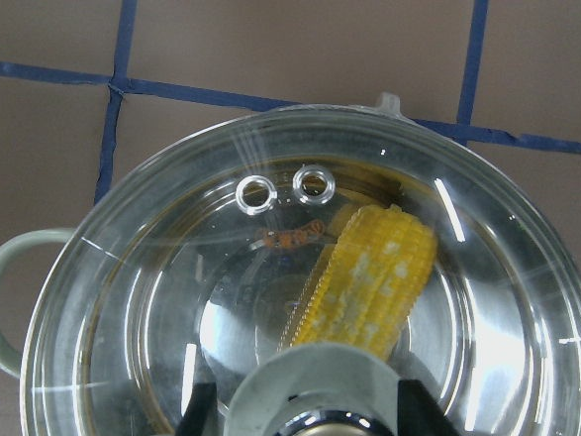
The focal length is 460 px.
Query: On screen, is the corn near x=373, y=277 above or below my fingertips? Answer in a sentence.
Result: In the photo, the corn near x=373, y=277 is above the fingertips.
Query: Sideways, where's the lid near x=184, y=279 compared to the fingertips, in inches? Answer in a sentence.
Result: The off-center distance of the lid near x=184, y=279 from the gripper centerline is 2.5 inches left.
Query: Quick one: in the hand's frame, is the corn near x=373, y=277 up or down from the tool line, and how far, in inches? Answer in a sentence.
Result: In the gripper's own frame, the vertical correction needed to align with the corn near x=373, y=277 is 1.2 inches up.
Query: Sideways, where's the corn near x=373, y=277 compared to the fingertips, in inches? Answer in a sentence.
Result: The off-center distance of the corn near x=373, y=277 from the gripper centerline is 1.5 inches right.
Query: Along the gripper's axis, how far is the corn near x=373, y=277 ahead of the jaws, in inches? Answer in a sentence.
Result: In the gripper's forward direction, the gap from the tips to the corn near x=373, y=277 measures 2.9 inches.
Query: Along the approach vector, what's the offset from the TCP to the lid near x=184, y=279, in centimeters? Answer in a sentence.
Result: The along-axis distance from the fingertips to the lid near x=184, y=279 works out to 12.2 centimeters.
